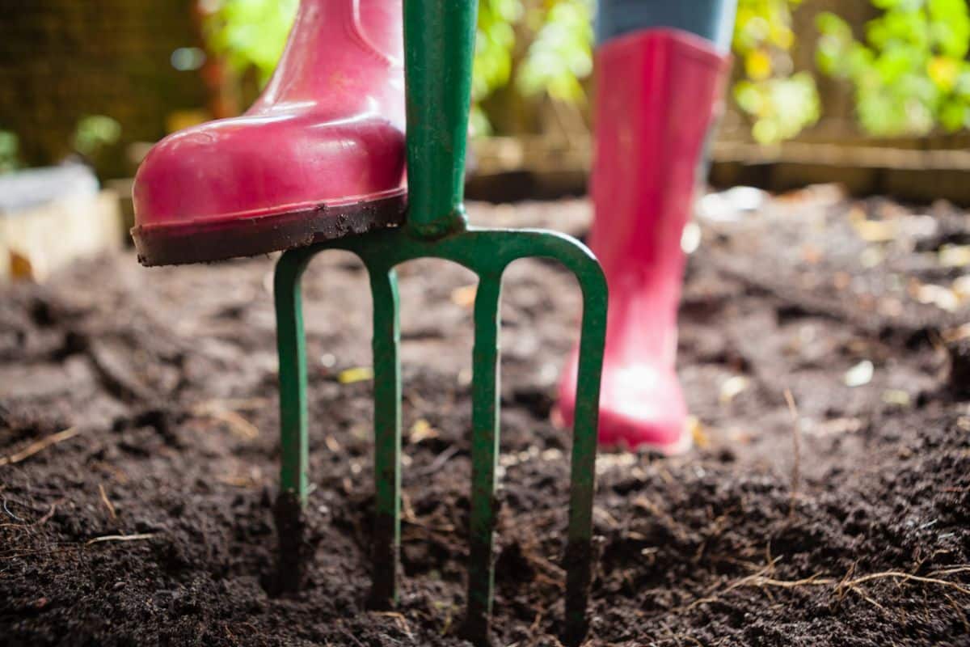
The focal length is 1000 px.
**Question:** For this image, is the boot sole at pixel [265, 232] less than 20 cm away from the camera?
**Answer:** no

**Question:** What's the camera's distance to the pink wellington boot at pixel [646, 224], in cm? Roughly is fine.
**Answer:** 91

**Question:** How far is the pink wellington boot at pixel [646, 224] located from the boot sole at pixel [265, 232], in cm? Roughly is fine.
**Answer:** 44

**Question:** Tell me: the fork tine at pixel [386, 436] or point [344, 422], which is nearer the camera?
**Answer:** fork tine at pixel [386, 436]

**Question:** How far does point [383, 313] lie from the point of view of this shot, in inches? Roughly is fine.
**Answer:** 26

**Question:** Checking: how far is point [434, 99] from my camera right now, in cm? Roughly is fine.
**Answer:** 62

